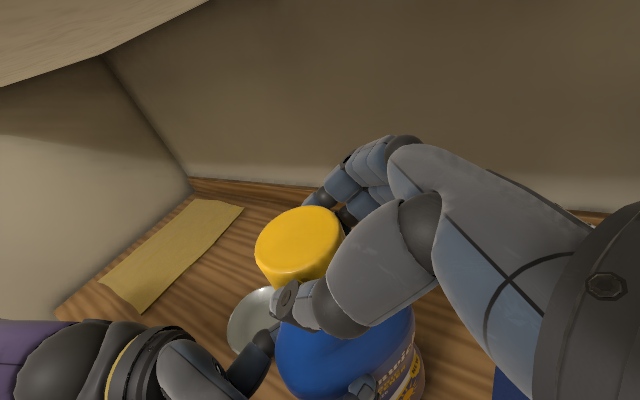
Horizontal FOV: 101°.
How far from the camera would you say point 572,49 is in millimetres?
254

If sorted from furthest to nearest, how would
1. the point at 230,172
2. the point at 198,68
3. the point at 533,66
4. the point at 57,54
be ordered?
the point at 230,172, the point at 198,68, the point at 57,54, the point at 533,66

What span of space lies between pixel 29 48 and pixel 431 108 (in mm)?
430

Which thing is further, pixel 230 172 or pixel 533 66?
pixel 230 172

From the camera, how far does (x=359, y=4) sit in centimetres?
31.2

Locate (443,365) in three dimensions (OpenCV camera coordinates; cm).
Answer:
(14.0, 18.8, 30.3)

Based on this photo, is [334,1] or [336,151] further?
[336,151]

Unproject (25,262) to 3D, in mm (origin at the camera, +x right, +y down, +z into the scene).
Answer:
(-613, 130, 556)

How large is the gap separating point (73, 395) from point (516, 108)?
18.92 inches

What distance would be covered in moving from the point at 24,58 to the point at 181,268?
407 millimetres

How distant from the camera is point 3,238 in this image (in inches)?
20.75

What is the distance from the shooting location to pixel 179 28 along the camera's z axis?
46.2 centimetres

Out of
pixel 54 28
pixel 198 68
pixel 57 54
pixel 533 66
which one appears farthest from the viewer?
pixel 198 68

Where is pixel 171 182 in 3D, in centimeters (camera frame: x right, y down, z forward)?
(-44.0, -5.2, 79.1)

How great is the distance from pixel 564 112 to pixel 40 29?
479mm

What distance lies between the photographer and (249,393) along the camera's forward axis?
0.655ft

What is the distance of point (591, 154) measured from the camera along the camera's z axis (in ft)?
0.989

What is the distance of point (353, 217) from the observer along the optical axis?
0.163 metres

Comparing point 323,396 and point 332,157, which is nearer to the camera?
point 323,396

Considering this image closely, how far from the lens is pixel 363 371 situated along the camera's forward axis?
0.576 ft

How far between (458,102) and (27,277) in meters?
0.867

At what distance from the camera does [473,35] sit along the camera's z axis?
0.924ft

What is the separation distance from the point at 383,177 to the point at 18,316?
0.824m
